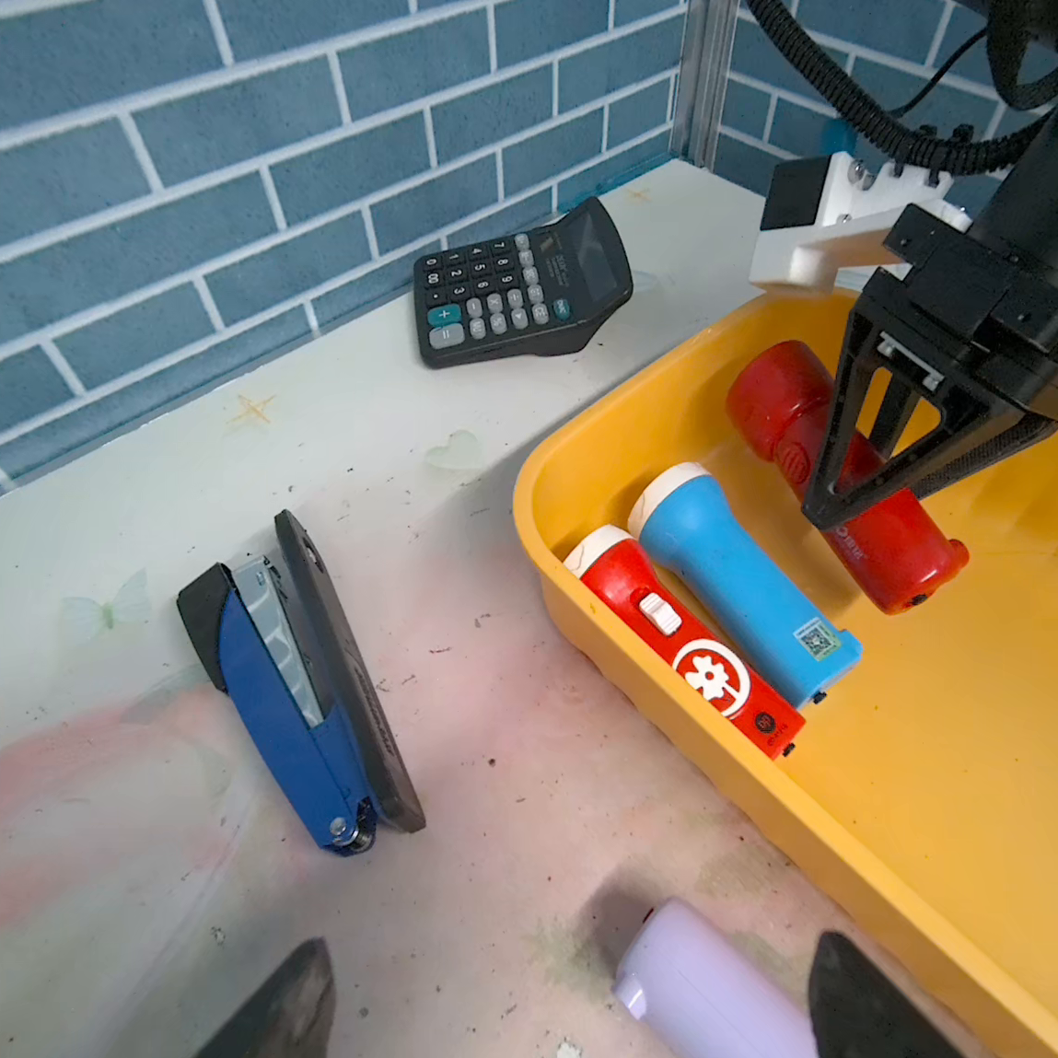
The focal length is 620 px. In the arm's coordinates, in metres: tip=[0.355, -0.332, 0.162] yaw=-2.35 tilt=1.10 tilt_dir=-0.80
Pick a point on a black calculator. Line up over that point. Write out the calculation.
Black calculator: at (519, 286)
Where the gripper would land: (559, 1019)
Gap right in the image ~ -0.029 m
Gap up in the image ~ 0.383 m
Image right, in the arm's axes = (cos(yaw), sin(yaw)) = (cos(-2.35), sin(-2.35)) = (-0.703, -0.711)
Image up, in the arm's axes = (-sin(yaw), cos(yaw)) = (0.711, -0.703)
Move = gap right * image right + gap up * image up = -0.029 * (-0.703, -0.711) + 0.383 * (0.711, -0.703) = (0.293, -0.249) m
New position = tip + move = (0.355, -0.332) + (0.293, -0.249) = (0.648, -0.581) m
Distance to move = sqrt(0.293**2 + (-0.249)**2) = 0.385 m
Lined up before the move (within 0.02 m)? 0.385 >= 0.02, so no
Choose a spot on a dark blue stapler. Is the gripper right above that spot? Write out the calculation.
Dark blue stapler: at (298, 689)
Where the gripper would land: (559, 1019)
Gap right in the image ~ -0.108 m
Gap up in the image ~ 0.105 m
Image right, in the arm's axes = (cos(yaw), sin(yaw)) = (cos(-2.35), sin(-2.35)) = (-0.703, -0.711)
Image up, in the arm's axes = (-sin(yaw), cos(yaw)) = (0.711, -0.703)
Move = gap right * image right + gap up * image up = -0.108 * (-0.703, -0.711) + 0.105 * (0.711, -0.703) = (0.151, 0.003) m
New position = tip + move = (0.355, -0.332) + (0.151, 0.003) = (0.506, -0.329) m
Distance to move = sqrt(0.151**2 + 0.003**2) = 0.151 m
Lined up (within 0.02 m)? 0.151 >= 0.02, so no
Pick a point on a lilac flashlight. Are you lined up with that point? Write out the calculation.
Lilac flashlight: at (711, 1005)
Where the gripper would land: (559, 1019)
Gap right in the image ~ 0.047 m
Gap up in the image ~ 0.001 m
Image right, in the arm's axes = (cos(yaw), sin(yaw)) = (cos(-2.35), sin(-2.35)) = (-0.703, -0.711)
Image up, in the arm's axes = (-sin(yaw), cos(yaw)) = (0.711, -0.703)
Move = gap right * image right + gap up * image up = 0.047 * (-0.703, -0.711) + 0.001 * (0.711, -0.703) = (-0.032, -0.034) m
New position = tip + move = (0.355, -0.332) + (-0.032, -0.034) = (0.323, -0.366) m
Distance to move = sqrt((-0.032)**2 + (-0.034)**2) = 0.047 m
Lined up (within 0.02 m)? 0.047 >= 0.02, so no
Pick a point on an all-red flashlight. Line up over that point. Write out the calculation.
All-red flashlight: at (892, 555)
Where the gripper would land: (559, 1019)
Gap right in the image ~ 0.139 m
Gap up in the image ~ 0.148 m
Image right, in the arm's axes = (cos(yaw), sin(yaw)) = (cos(-2.35), sin(-2.35)) = (-0.703, -0.711)
Image up, in the arm's axes = (-sin(yaw), cos(yaw)) = (0.711, -0.703)
Move = gap right * image right + gap up * image up = 0.139 * (-0.703, -0.711) + 0.148 * (0.711, -0.703) = (0.008, -0.203) m
New position = tip + move = (0.355, -0.332) + (0.008, -0.203) = (0.363, -0.535) m
Distance to move = sqrt(0.008**2 + (-0.203)**2) = 0.203 m
Lined up before the move (within 0.02 m)? 0.203 >= 0.02, so no
